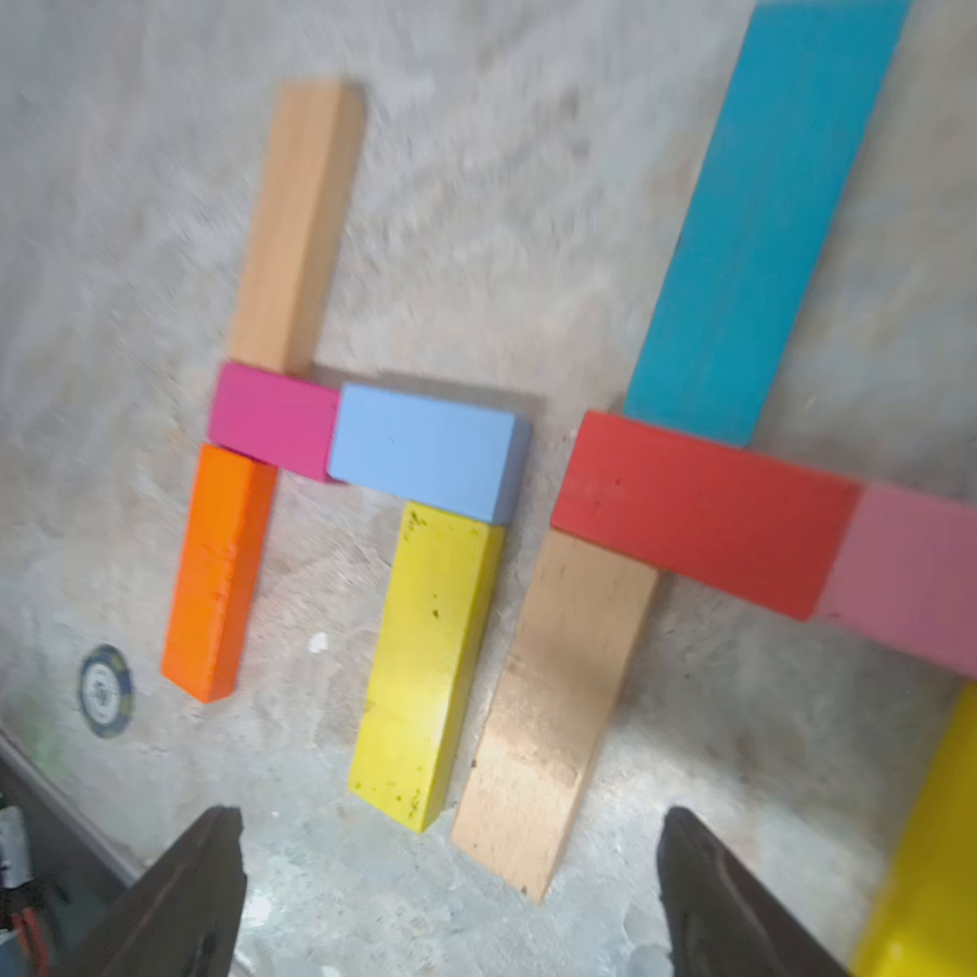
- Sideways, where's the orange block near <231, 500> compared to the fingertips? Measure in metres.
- left by 0.079 m
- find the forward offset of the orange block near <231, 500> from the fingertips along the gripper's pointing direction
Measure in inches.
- roughly 4.6 in
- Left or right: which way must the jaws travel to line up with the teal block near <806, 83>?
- right
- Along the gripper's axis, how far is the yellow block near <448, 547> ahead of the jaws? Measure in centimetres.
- roughly 7.5 cm
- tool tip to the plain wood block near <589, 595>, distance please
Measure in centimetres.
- roughly 6.5 cm
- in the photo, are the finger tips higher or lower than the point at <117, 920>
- higher
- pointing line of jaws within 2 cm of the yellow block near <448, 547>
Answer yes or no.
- yes
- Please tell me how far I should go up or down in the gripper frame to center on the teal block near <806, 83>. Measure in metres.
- up by 0.112 m
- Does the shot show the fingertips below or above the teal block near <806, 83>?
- below
